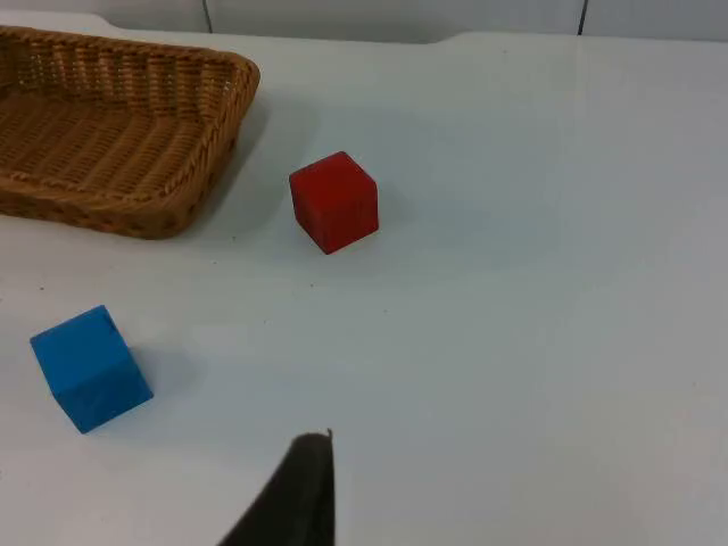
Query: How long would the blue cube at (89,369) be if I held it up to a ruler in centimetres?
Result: About 6.7 centimeters
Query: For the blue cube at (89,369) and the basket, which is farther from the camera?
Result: The basket
